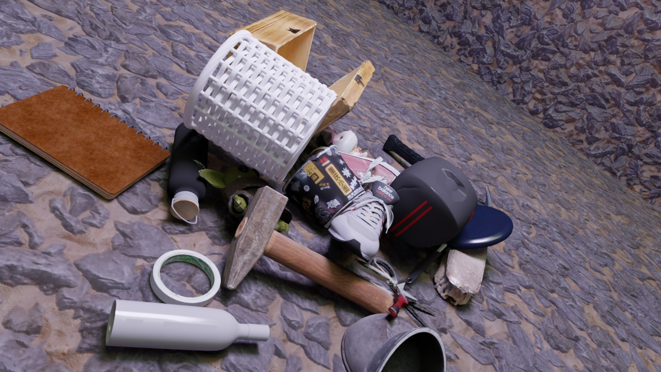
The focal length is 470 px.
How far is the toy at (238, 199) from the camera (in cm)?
80.4
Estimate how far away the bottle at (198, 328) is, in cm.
59.2
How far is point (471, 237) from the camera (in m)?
0.998
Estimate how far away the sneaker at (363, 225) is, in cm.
82.7
